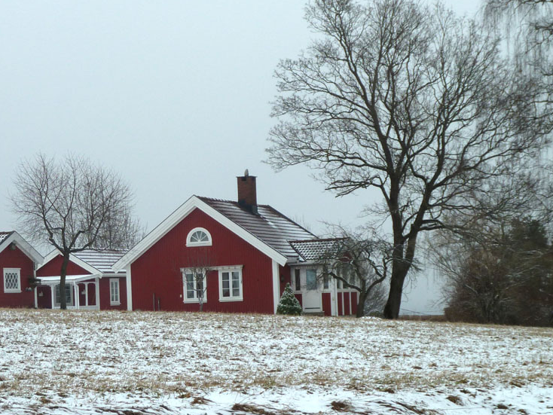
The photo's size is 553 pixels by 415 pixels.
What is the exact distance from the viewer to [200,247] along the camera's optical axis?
112 feet

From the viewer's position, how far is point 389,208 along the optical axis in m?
31.9

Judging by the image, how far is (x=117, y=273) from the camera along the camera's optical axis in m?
36.8

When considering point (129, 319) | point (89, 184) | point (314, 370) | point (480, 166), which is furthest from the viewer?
point (89, 184)

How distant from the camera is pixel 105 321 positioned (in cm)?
1972

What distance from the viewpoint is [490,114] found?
98.4 feet

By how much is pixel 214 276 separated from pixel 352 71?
34.0ft

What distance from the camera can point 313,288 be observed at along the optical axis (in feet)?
113

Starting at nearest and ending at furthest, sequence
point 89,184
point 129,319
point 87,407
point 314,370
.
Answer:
1. point 87,407
2. point 314,370
3. point 129,319
4. point 89,184

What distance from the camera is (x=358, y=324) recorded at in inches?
926

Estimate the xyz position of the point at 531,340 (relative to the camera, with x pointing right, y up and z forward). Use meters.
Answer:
(6.80, -3.56, 21.65)

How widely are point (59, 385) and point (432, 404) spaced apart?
4427 millimetres

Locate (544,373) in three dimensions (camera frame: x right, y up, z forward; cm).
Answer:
(428, -268, 1298)

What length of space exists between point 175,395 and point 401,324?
16995 millimetres

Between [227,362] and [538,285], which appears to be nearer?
[227,362]

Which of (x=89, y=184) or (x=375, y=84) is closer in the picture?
(x=375, y=84)

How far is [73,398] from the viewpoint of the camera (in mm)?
8048

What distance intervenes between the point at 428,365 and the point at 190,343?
478 cm

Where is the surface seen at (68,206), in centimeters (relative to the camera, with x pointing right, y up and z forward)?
(-1290, 5, 4806)

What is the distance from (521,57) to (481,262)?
9280 millimetres

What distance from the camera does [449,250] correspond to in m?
40.8

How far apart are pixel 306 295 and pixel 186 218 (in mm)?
6249
